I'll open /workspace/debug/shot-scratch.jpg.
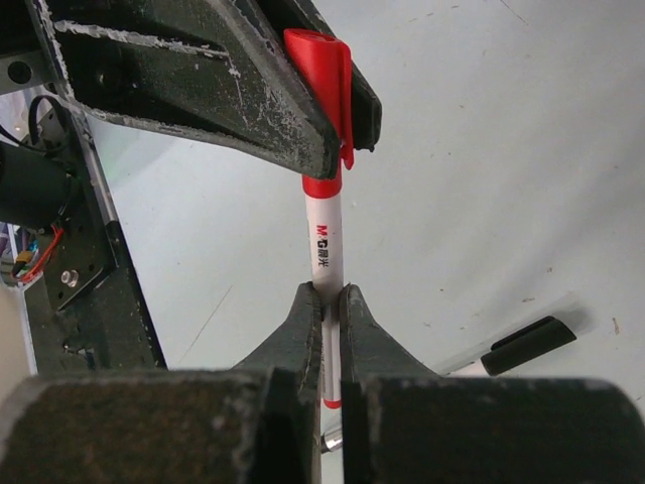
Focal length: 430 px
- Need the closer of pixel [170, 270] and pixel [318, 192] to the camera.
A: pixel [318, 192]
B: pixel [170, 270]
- A
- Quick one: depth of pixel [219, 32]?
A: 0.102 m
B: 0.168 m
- A
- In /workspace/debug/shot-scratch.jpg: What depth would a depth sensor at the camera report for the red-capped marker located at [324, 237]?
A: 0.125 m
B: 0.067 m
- A
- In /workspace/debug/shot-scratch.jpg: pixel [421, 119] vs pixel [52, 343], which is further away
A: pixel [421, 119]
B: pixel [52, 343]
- B
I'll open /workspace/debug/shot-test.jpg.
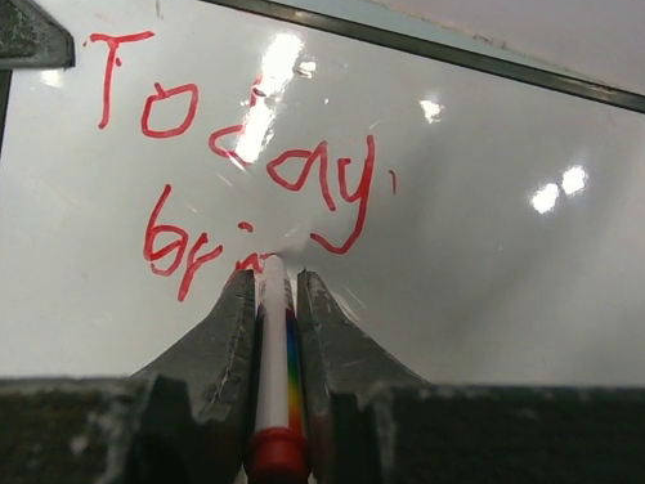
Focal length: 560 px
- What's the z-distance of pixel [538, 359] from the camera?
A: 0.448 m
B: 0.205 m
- B
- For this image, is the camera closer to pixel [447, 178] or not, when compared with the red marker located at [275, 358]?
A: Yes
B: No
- B
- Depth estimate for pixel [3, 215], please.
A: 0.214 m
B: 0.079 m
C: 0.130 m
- A
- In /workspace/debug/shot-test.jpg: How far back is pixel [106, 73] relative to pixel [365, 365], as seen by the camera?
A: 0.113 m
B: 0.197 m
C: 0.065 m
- A
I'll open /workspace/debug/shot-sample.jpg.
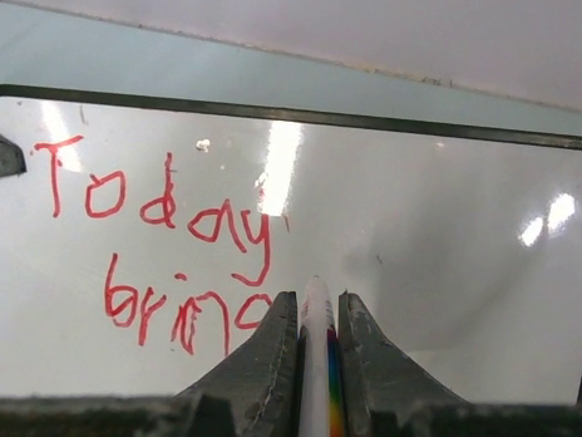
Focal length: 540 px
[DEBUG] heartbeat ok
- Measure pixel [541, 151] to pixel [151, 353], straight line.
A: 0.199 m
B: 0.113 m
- A
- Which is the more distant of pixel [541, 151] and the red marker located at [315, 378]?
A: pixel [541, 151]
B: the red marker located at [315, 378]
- A
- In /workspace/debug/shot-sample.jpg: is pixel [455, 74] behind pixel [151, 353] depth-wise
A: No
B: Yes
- B
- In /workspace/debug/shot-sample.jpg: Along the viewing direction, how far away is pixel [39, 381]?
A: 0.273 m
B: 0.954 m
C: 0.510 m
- A
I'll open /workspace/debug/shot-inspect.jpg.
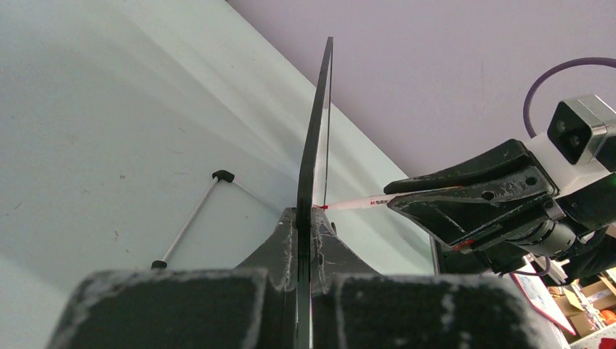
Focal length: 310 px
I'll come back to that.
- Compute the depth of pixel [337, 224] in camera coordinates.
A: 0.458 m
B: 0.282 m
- A
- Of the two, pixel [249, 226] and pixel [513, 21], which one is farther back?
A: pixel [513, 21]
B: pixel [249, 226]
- A
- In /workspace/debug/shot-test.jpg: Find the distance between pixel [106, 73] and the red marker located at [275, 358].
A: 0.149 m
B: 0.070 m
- A
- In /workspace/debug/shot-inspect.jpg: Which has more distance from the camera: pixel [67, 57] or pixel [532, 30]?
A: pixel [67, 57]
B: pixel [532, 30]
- B
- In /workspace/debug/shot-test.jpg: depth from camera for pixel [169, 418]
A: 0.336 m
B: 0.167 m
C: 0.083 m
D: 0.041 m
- D
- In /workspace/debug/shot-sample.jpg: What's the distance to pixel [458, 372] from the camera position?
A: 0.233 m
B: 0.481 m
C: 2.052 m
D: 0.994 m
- A
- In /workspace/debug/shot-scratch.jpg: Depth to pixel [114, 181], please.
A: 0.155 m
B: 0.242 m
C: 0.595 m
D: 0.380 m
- D
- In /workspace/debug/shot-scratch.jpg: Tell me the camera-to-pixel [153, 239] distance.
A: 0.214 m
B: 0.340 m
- B
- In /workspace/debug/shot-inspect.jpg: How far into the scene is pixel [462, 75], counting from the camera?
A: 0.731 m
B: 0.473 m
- A
